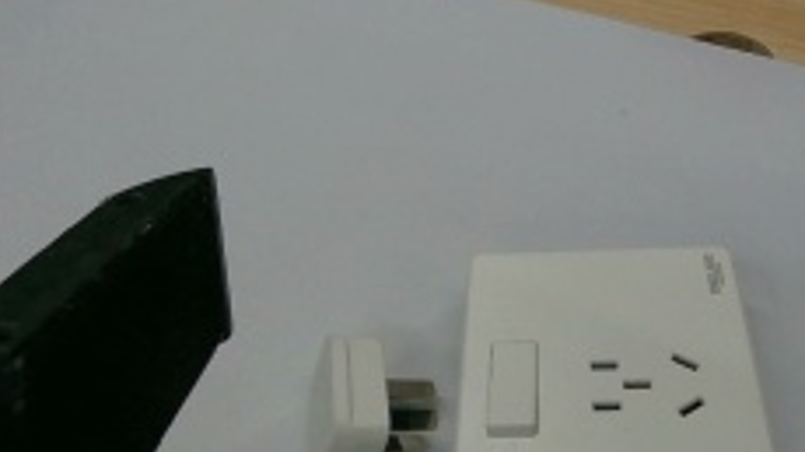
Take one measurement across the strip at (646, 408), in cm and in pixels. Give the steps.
Actual size: about 8.5 cm
Edge pixels: (460, 408), (764, 408)
Size in pixels = 764 - 460 = 304 px
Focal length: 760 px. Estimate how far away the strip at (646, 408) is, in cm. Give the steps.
Depth = focal length * actual size / size in pixels = 760 * 8.5 / 304 = 21.2 cm
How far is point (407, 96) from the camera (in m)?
0.353
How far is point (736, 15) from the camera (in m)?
0.407
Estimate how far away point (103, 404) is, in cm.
6.9
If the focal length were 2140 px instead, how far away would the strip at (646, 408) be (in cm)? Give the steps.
Depth = focal length * actual size / size in pixels = 2140 * 8.5 / 304 = 59.8 cm
